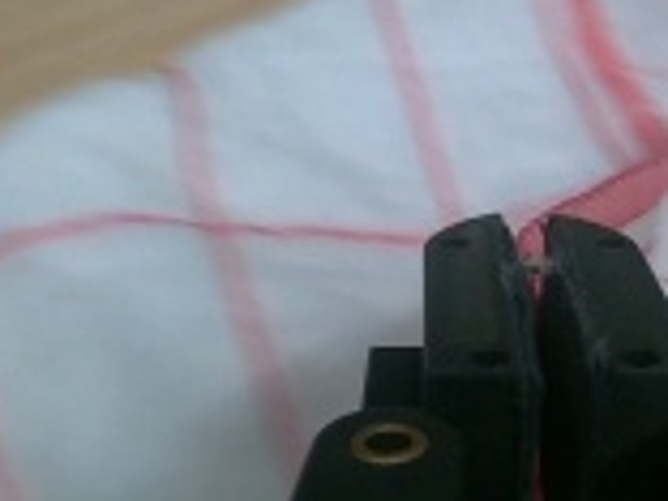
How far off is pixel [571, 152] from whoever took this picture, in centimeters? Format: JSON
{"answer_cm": 19.1}
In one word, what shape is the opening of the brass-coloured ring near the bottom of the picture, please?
Round
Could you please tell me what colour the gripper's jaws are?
The gripper's jaws are black.
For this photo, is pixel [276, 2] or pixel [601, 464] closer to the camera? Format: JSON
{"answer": "pixel [601, 464]"}
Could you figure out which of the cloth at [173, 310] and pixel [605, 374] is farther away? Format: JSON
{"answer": "cloth at [173, 310]"}
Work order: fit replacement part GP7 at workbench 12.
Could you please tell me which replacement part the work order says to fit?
Part GP7
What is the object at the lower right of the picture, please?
A robot gripper
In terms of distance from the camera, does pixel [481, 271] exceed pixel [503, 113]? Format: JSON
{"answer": false}
